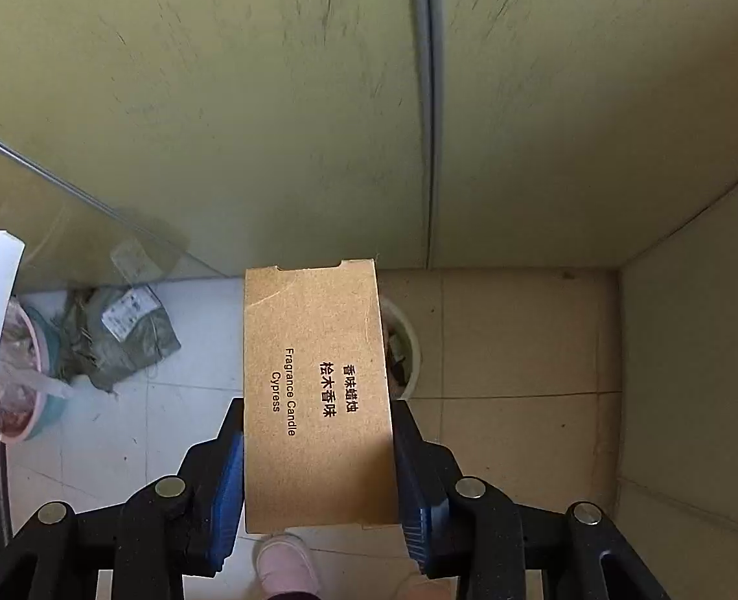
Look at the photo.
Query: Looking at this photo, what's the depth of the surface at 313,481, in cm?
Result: around 8.7 cm
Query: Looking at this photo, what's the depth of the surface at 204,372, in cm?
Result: around 67.2 cm
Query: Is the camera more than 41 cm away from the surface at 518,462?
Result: yes
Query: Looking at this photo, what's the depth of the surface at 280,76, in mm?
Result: around 165 mm
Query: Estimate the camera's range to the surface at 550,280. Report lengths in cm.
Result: around 60.5 cm
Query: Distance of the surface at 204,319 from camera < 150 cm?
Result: yes
